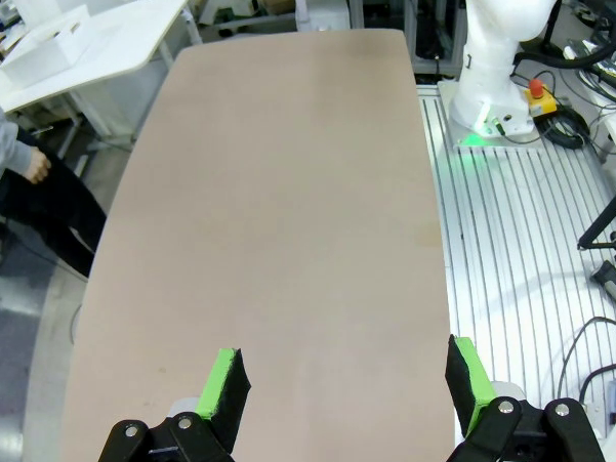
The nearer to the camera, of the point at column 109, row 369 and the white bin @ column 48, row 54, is the point at column 109, row 369.
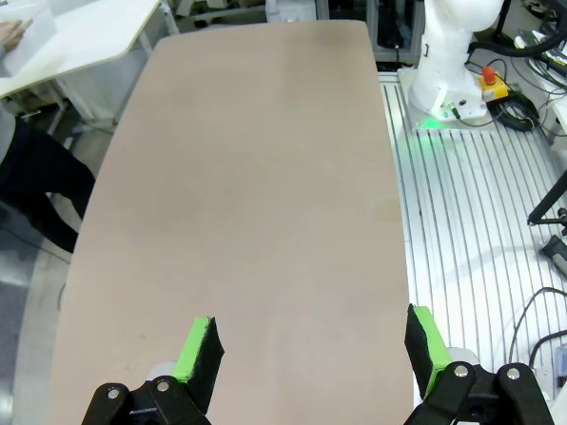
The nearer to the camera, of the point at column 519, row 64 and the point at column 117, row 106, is the point at column 519, row 64.
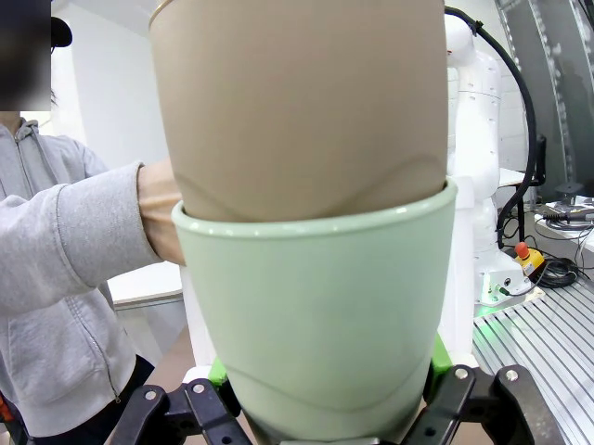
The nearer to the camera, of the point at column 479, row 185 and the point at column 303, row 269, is the point at column 303, row 269.
